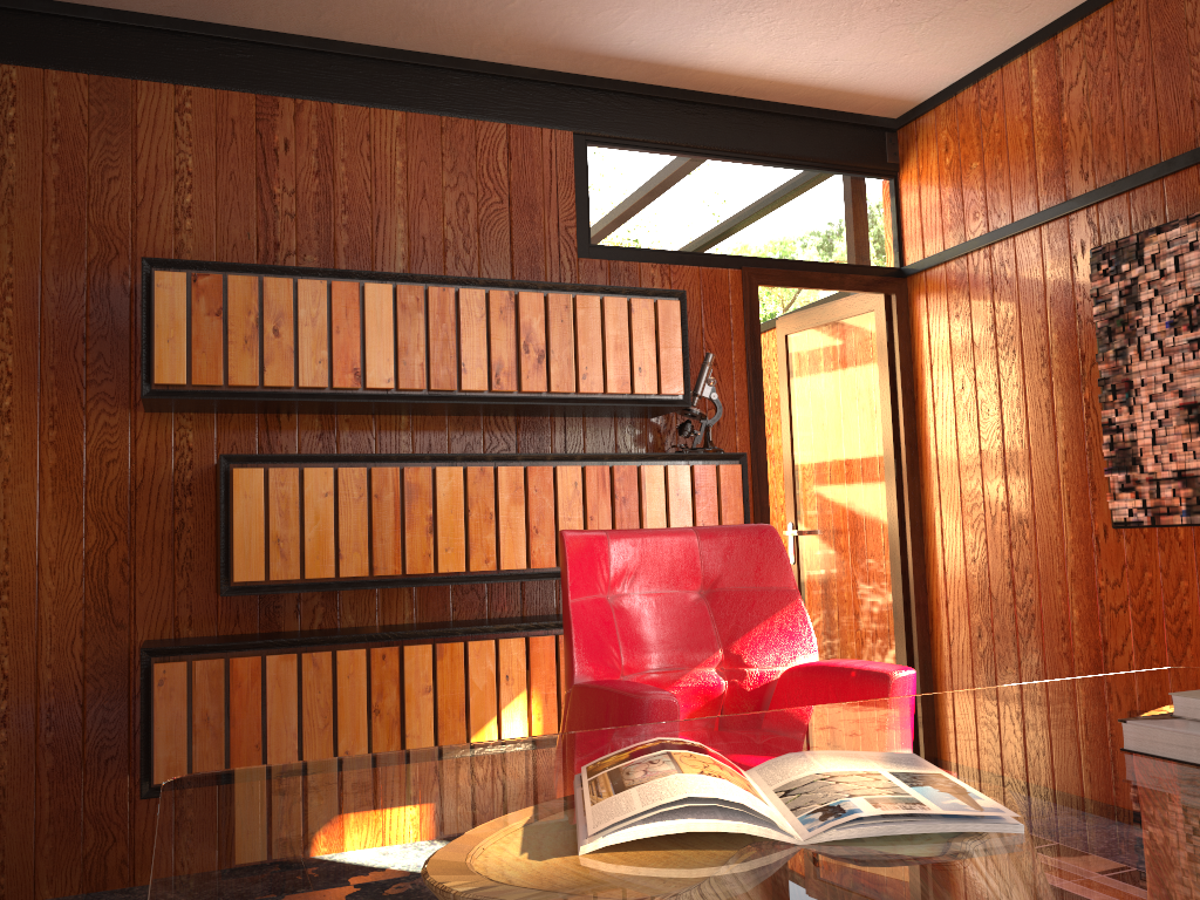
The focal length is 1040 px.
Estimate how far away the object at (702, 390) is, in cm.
352.9
